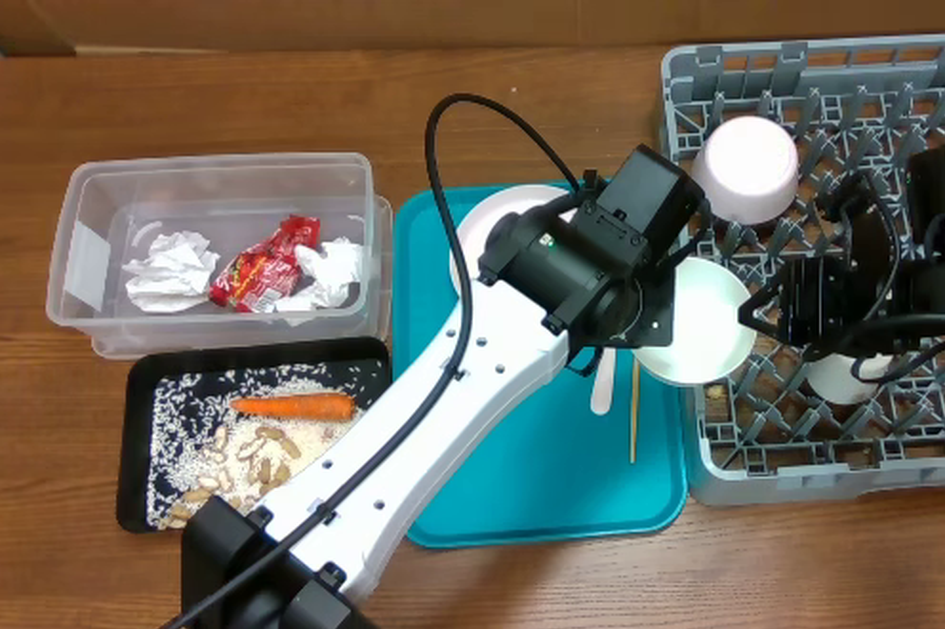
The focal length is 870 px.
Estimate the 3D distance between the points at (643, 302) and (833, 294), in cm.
14.2
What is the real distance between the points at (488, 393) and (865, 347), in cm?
34.1
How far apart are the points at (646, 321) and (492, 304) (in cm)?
21.1
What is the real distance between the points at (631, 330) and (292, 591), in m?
0.309
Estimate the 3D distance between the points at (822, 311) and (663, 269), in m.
0.121
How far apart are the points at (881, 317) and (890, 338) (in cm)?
2.2
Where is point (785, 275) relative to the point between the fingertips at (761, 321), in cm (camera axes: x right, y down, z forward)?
0.4, -3.3, -7.6
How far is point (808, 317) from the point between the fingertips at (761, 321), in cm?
8.7
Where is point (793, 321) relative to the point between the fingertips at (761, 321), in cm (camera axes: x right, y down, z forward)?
0.8, 0.2, -8.7
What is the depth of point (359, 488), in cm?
42.3
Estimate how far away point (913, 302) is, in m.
0.603
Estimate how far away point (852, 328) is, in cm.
64.8
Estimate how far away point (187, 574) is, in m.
0.427
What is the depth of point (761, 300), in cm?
70.2
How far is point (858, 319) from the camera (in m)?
0.640
